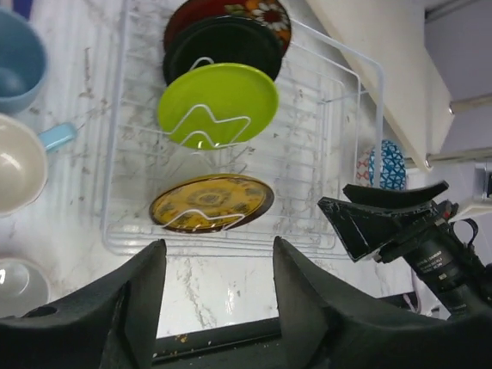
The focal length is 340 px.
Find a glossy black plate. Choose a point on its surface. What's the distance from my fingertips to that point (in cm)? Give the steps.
Where the fingertips would meet: pixel (218, 244), depth ≈ 14.9 cm
Glossy black plate: pixel (237, 39), depth ≈ 38.3 cm
Forward = object depth − fingertip depth = 38.3 − 14.9 = 23.4 cm
Right of the fingertips ≈ 1.9 cm
Down from the fingertips ≈ -20.4 cm
Distance = √(forward² + right² + down²) = √(23.4² + 1.9² + (-20.4)²) = 31.1 cm
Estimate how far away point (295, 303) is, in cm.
9.4
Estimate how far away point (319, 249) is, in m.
0.610
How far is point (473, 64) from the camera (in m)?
0.772
